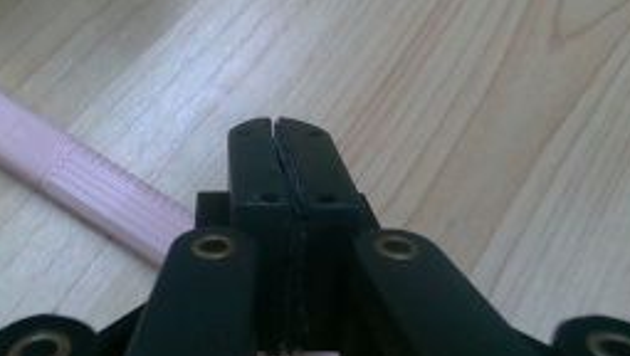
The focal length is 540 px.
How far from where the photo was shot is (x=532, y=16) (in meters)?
0.153

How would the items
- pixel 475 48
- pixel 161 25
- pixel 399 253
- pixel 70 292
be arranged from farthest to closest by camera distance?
pixel 475 48 > pixel 161 25 > pixel 70 292 > pixel 399 253

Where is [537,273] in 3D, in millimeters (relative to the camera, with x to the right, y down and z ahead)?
(49, 21, 128)

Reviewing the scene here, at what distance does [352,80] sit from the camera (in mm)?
133

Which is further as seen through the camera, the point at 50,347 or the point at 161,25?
the point at 161,25

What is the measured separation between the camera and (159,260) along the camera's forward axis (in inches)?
4.23

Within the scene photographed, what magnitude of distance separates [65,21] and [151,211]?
0.167 feet

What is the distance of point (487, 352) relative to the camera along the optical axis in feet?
0.195

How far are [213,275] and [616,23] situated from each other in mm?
143

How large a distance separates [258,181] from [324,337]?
0.087 feet

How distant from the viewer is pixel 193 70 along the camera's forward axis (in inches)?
4.84

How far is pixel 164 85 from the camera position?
0.393 ft

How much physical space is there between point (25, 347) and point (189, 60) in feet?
0.268

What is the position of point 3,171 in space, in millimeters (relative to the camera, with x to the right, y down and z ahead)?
(-65, -1, 104)

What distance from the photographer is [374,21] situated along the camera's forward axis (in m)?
0.140

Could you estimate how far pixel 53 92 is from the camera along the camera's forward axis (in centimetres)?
11.3

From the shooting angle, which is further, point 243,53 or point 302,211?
point 243,53

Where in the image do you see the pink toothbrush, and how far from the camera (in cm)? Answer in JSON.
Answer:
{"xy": [13, 139], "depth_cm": 10.7}
